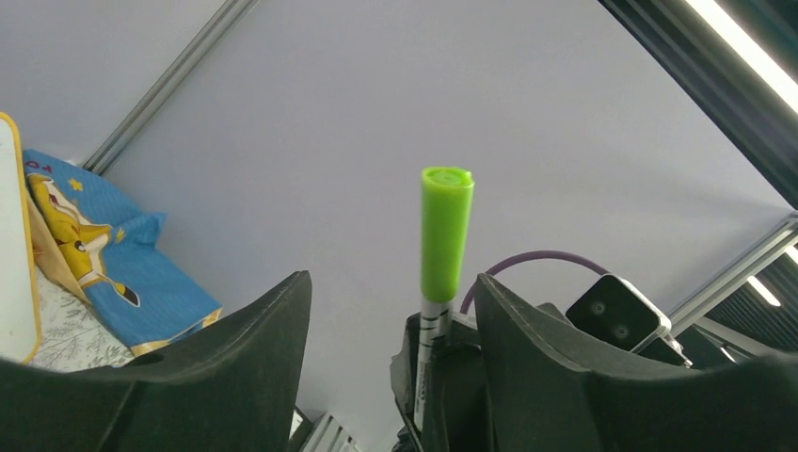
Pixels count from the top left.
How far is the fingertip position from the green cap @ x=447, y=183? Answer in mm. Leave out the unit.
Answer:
65
